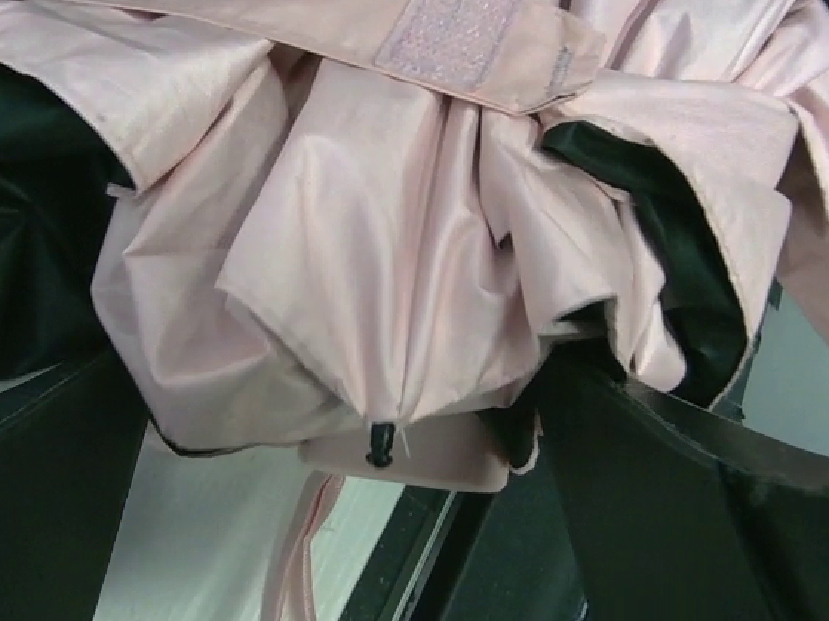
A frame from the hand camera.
### Scanning this image left to right, as in English, would you reach the pink strap @ x=289, y=583 before or after the centre?
Before

### Splitting the image down the middle and listing items per half, on which half's list, left or right, does the pink strap @ x=289, y=583 not appear?
Right

